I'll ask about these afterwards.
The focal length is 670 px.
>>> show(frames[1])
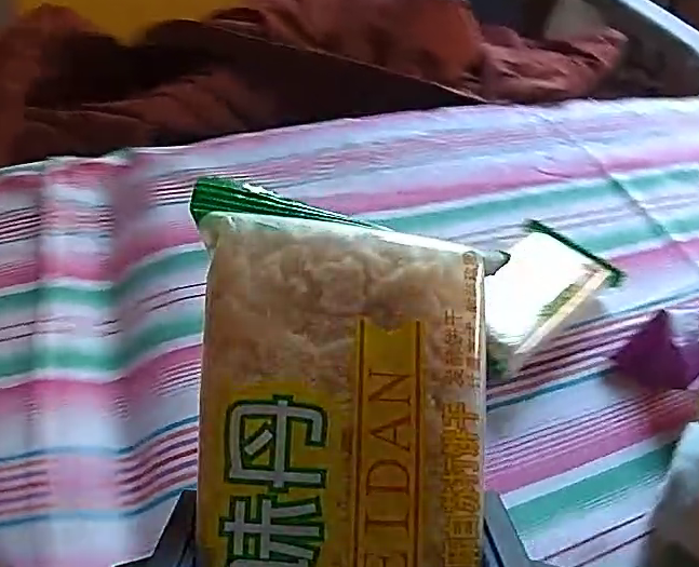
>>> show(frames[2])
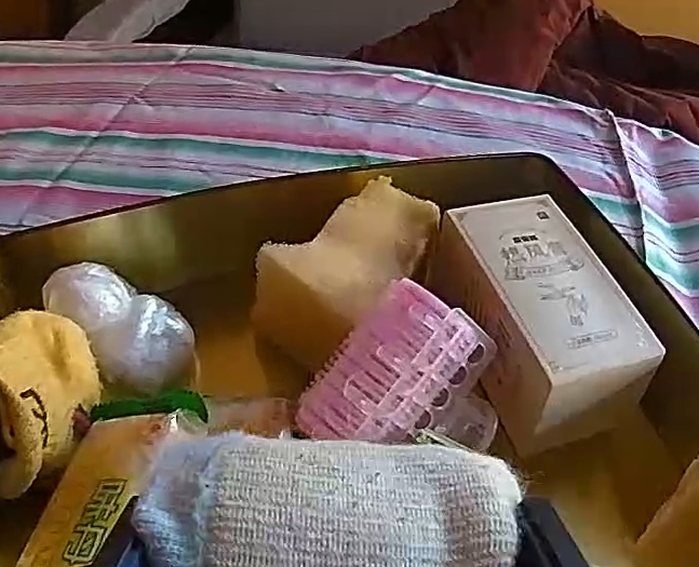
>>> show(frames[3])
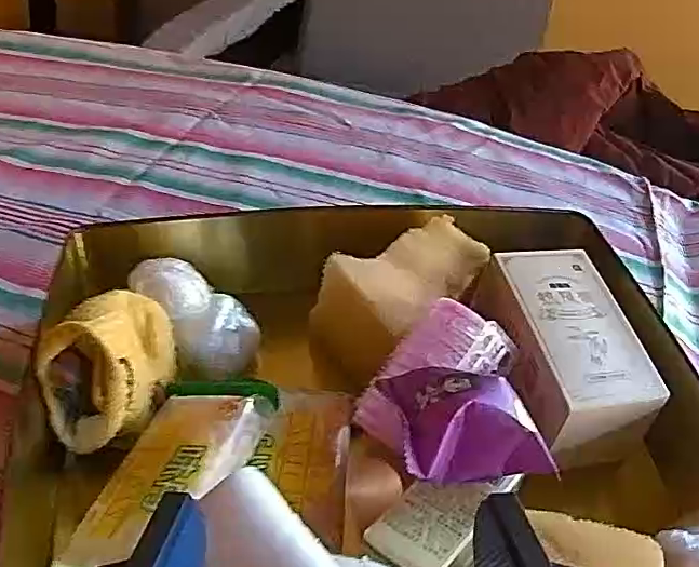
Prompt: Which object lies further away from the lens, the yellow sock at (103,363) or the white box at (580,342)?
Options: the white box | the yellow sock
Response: the white box

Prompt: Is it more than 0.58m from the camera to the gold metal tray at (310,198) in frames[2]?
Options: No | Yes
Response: No

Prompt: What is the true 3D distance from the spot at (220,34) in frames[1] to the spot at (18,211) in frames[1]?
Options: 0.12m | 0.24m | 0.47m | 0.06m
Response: 0.24m

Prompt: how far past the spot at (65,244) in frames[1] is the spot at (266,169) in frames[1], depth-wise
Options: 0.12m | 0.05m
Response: 0.05m

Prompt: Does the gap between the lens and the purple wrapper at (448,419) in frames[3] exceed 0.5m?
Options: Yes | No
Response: No

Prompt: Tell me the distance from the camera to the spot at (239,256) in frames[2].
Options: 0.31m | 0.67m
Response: 0.31m

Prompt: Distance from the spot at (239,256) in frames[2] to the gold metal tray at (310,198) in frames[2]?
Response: 0.04m

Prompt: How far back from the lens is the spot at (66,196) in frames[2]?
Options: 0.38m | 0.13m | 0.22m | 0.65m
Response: 0.38m

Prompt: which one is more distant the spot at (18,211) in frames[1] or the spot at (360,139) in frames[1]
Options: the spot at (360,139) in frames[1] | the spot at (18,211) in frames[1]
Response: the spot at (360,139) in frames[1]

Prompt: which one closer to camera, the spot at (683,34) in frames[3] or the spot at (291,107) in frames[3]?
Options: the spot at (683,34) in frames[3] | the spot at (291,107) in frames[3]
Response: the spot at (291,107) in frames[3]

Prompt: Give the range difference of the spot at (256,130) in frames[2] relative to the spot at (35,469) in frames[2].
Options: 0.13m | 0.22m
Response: 0.22m

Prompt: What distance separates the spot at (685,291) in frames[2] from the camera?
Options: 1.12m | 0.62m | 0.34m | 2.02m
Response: 0.34m

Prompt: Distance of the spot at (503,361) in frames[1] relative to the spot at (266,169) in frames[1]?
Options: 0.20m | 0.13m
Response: 0.20m

